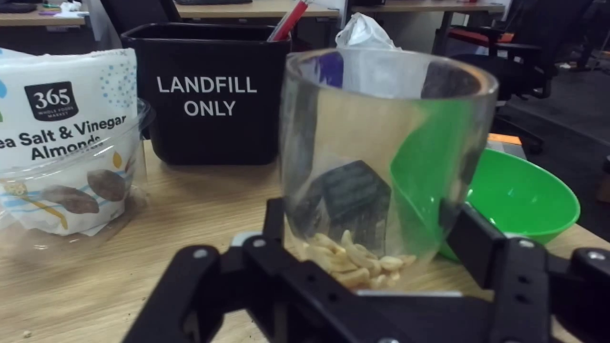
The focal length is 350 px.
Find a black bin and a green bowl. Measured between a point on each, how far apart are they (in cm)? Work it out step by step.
Black bin: at (209, 133), depth ≈ 43.4 cm
Green bowl: at (528, 195), depth ≈ 34.5 cm
Offset in the image plane ≈ 34.6 cm
Depth offset = 43.4 - 34.5 = 8.9 cm
Straight-line distance = sqrt(offset in the image plane^2 + depth offset^2) = sqrt(34.6^2 + 8.9^2) = 35.7 cm
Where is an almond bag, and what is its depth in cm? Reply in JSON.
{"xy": [66, 119], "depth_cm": 29.7}
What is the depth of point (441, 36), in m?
3.40
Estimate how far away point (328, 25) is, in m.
2.44
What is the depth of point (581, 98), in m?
3.48
